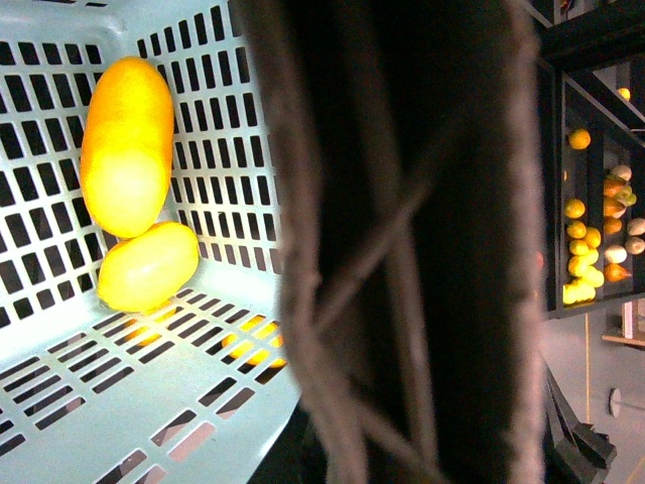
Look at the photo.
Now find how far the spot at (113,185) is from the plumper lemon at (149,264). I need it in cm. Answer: 6.5
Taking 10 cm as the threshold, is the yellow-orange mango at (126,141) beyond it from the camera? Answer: yes
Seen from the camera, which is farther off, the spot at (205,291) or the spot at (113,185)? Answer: spot at (205,291)
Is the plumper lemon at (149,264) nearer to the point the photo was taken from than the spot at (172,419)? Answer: no
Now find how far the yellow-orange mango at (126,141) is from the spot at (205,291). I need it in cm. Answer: 13.3
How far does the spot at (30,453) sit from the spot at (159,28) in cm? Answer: 26.8
